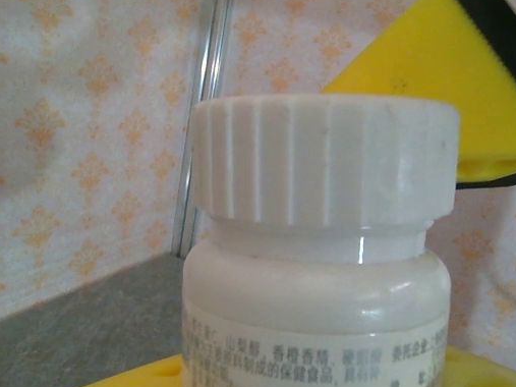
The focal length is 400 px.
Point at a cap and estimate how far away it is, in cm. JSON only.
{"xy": [324, 153], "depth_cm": 5.5}
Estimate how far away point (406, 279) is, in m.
0.061
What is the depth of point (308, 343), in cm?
5.6
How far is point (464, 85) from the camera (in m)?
0.100
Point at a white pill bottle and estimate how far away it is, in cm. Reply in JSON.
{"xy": [319, 326], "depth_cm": 5.6}
